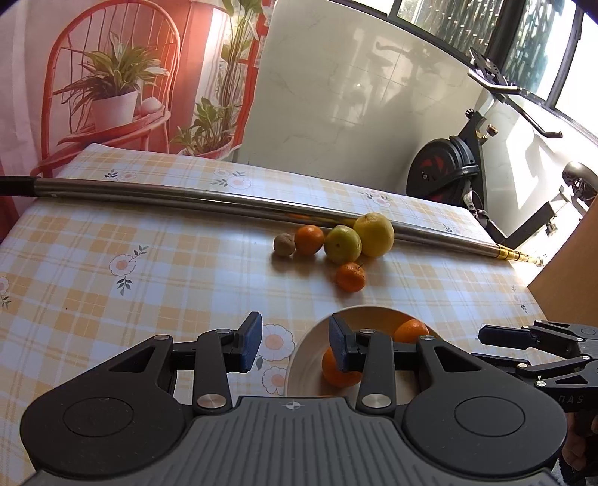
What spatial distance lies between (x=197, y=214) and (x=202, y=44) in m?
0.654

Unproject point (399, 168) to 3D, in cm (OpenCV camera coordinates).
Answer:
(63.5, -50.7, 154.6)

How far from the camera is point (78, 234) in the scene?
0.261m

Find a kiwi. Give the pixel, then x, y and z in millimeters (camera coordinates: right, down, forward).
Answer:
(284, 245), at (-11, -9, 318)

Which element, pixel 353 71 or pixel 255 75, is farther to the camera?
pixel 353 71

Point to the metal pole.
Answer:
(224,198)

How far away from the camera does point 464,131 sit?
1039 mm

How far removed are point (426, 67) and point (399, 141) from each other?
0.477 m

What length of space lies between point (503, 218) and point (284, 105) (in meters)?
1.198

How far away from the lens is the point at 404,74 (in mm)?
1159

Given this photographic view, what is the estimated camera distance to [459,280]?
0.390m

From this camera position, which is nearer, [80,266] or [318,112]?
[80,266]

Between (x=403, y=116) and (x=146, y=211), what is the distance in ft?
4.796

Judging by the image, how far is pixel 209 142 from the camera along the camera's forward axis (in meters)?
0.954

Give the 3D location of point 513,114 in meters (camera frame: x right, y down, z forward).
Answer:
(1.120, -0.708, 0.963)

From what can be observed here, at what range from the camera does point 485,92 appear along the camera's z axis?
44.91 inches

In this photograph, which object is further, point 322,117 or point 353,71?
point 322,117

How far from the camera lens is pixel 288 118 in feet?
4.172

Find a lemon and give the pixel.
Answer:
[374,233]

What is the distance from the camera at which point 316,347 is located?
0.771 ft
